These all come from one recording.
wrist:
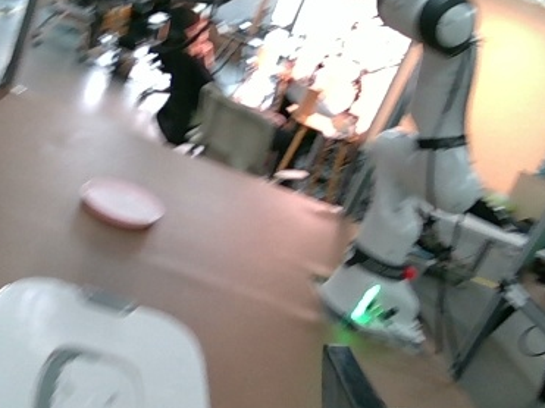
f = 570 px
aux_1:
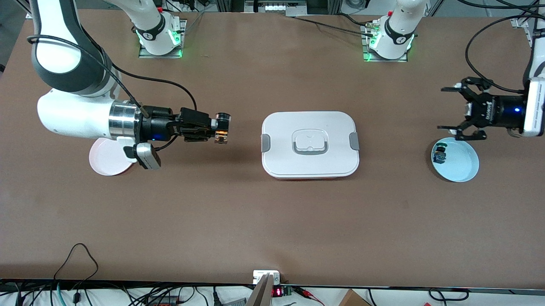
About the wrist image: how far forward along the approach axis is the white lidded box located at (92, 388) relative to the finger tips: It's 34.0 centimetres.
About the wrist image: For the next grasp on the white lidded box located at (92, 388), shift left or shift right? That's left.
